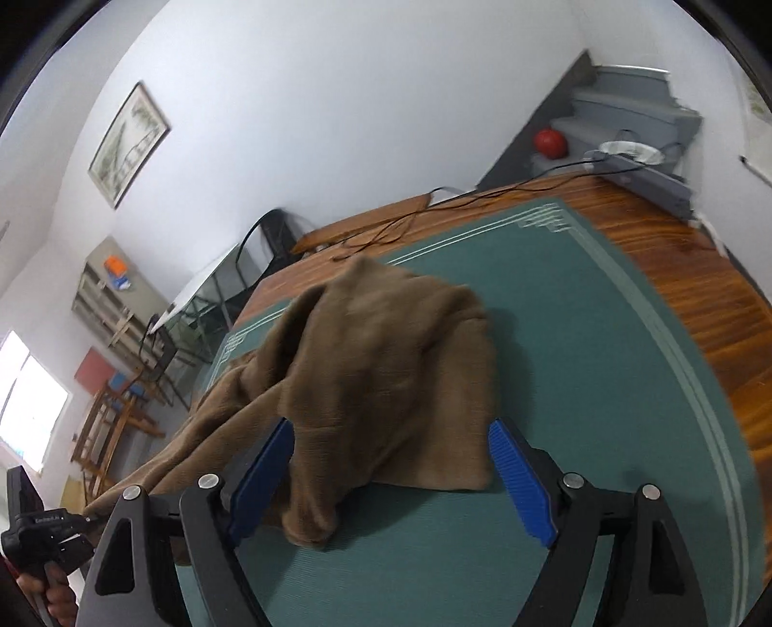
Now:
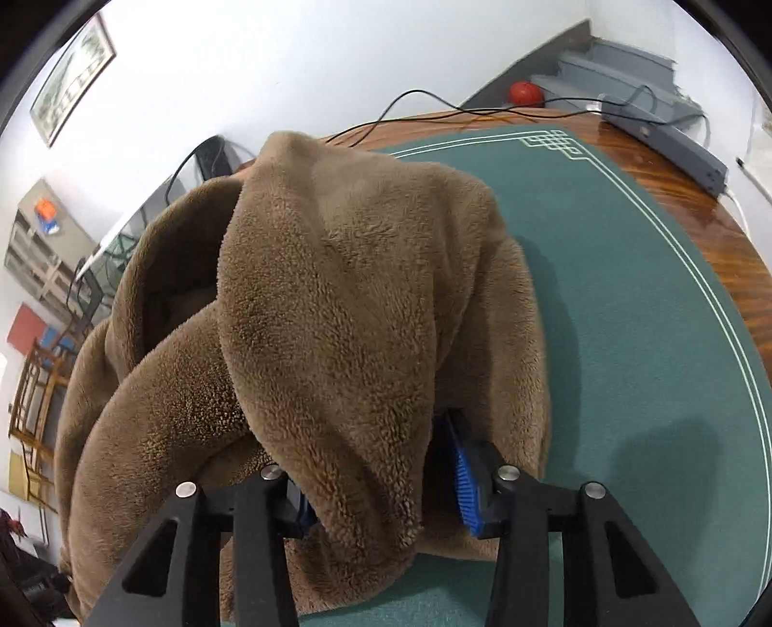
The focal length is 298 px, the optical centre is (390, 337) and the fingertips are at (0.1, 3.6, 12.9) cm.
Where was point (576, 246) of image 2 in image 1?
[543, 309]
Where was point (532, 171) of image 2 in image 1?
[524, 248]
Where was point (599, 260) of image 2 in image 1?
[559, 316]
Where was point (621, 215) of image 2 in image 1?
[584, 276]
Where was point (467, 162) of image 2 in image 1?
[478, 248]
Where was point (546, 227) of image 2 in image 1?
[527, 295]
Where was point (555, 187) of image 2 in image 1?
[539, 259]
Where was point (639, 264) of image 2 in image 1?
[589, 313]
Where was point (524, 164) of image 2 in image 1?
[518, 243]
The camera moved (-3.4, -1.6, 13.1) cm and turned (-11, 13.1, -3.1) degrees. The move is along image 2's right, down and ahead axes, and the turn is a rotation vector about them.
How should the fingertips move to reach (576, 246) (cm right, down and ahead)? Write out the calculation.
Same point in image 1: (543, 309)
Lens distortion: too large to triangulate
Depth by eye ≈ 16.9 cm
Right of the camera ≈ 12.8 cm
Down from the camera ≈ -6.3 cm
From the fingertips = (right, down, depth) - fingertips = (12.8, -6.3, 16.9) - (0.1, 3.6, 12.9) = (12.7, -9.9, 4.0) cm
Between the fingers? no
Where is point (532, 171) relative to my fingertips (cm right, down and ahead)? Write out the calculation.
Same point in image 1: (524, 248)
Lens distortion: too large to triangulate
Depth by eye ≈ 22.7 cm
Right of the camera ≈ 13.5 cm
Down from the camera ≈ -15.8 cm
From the fingertips = (right, down, depth) - fingertips = (13.5, -15.8, 22.7) - (0.1, 3.6, 12.9) = (13.4, -19.4, 9.8) cm
Between the fingers? no
